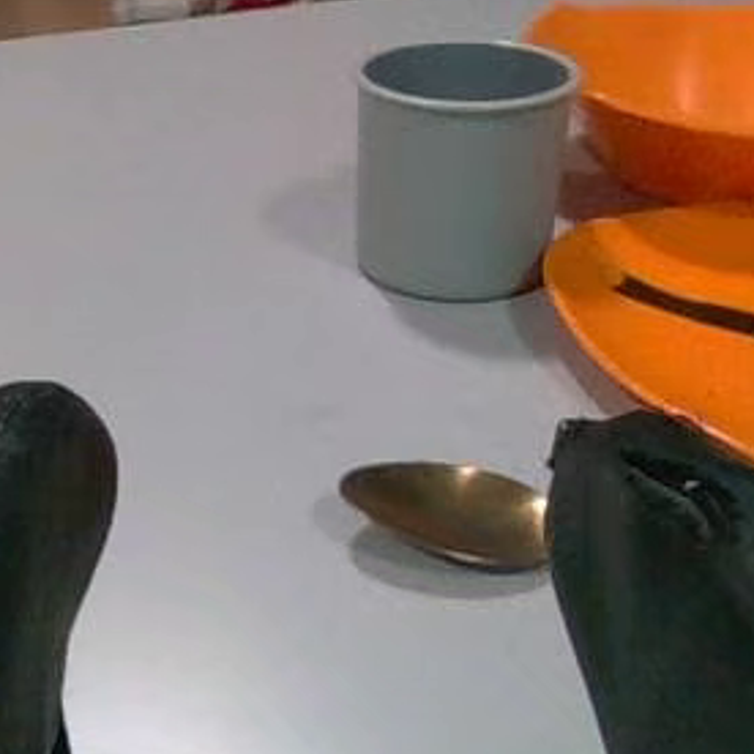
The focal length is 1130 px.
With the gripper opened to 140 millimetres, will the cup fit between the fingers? yes
